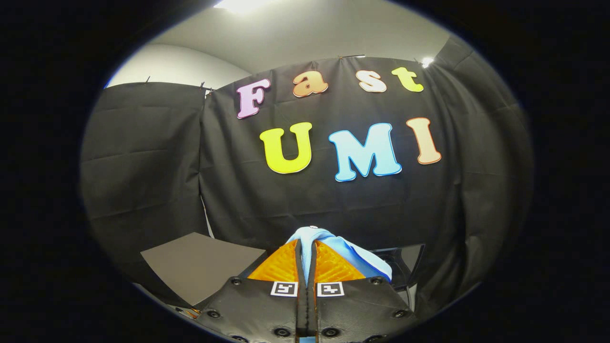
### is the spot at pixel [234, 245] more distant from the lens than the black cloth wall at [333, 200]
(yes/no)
No

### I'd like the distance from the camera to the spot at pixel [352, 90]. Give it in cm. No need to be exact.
77 centimetres

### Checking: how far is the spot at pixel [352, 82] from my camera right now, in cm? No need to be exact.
77 centimetres

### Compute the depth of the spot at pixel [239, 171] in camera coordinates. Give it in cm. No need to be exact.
90 centimetres

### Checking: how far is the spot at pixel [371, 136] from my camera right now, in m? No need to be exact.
0.75 metres

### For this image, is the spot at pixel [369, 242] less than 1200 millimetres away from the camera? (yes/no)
Yes

